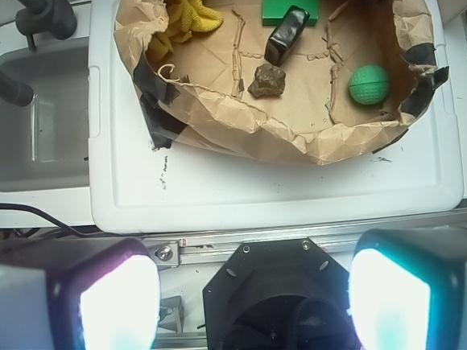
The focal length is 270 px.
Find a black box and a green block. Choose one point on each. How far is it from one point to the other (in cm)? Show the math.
Black box: at (286, 34), depth ≈ 26.3 cm
Green block: at (276, 4), depth ≈ 28.8 cm
Gap across the image ≈ 4.7 cm
Depth gap = 28.8 − 26.3 = 2.5 cm
Straight-line distance = √(gap across the image² + depth gap²) = √(4.7² + 2.5²) = 5.3 cm
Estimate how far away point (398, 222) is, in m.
0.278
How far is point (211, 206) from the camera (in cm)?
28.3
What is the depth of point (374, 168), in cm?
28.2
